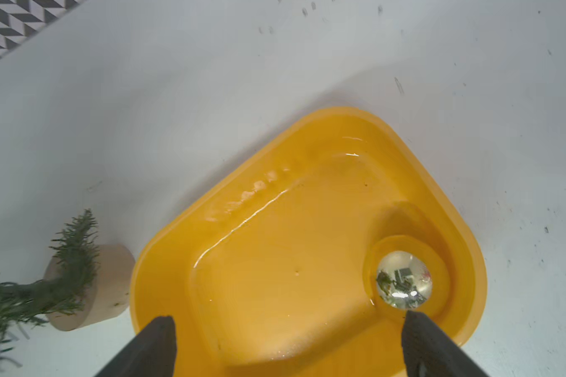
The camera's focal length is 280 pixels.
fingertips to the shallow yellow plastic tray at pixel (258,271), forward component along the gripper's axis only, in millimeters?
About 130 millimeters along the axis.

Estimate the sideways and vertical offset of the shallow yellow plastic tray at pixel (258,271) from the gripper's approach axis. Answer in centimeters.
Move 1.1 centimeters to the left and 10.9 centimeters down.

